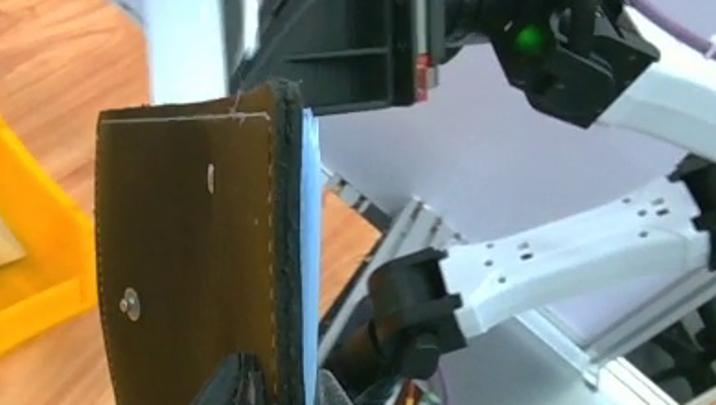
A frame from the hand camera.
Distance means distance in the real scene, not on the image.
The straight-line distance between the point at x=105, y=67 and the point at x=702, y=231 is 0.58 meters.
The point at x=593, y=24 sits 0.43 meters from the camera.
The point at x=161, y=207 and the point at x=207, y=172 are 0.03 meters apart.
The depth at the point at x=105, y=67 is 0.82 meters.
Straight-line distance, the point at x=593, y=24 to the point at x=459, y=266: 0.26 meters.
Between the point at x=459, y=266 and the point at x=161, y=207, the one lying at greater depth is the point at x=459, y=266.
